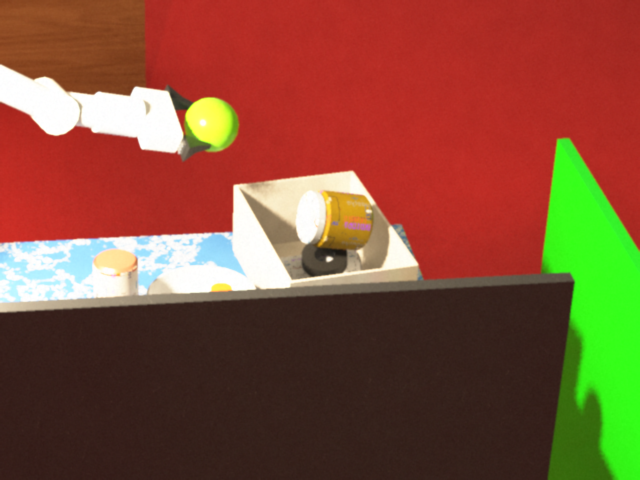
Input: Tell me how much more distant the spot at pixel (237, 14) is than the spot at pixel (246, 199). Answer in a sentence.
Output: The spot at pixel (237, 14) is more remote from the camera than the spot at pixel (246, 199) by 3.01 m.
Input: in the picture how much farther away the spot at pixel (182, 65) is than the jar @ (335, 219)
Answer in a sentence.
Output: How much farther the spot at pixel (182, 65) is than the jar @ (335, 219) from the camera: 2.81 m.
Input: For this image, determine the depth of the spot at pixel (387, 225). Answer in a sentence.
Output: The camera depth at the spot at pixel (387, 225) is 2.62 m.
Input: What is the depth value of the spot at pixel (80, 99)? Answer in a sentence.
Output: The z-distance from the camera to the spot at pixel (80, 99) is 2.49 m.
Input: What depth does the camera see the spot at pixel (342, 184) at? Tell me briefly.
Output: The spot at pixel (342, 184) sits 2.77 m from the camera.
